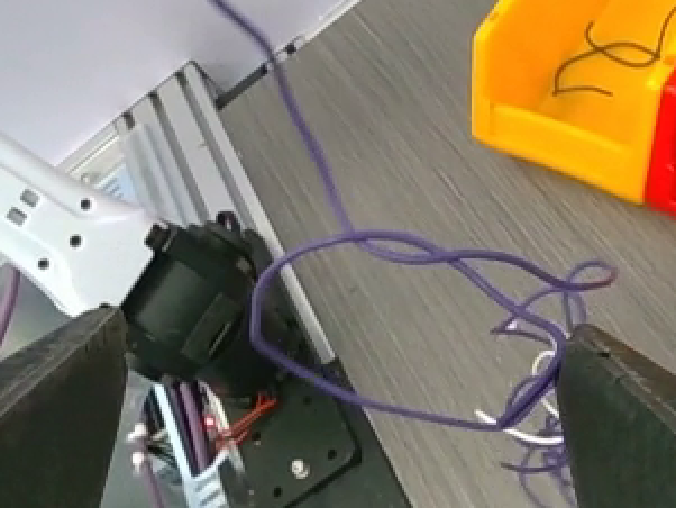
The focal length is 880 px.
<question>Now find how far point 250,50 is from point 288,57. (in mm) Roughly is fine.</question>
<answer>roughly 81 mm</answer>
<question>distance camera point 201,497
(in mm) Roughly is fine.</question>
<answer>roughly 549 mm</answer>
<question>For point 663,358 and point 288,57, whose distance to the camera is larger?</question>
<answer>point 288,57</answer>
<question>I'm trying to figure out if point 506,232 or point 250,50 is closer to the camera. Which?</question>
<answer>point 506,232</answer>
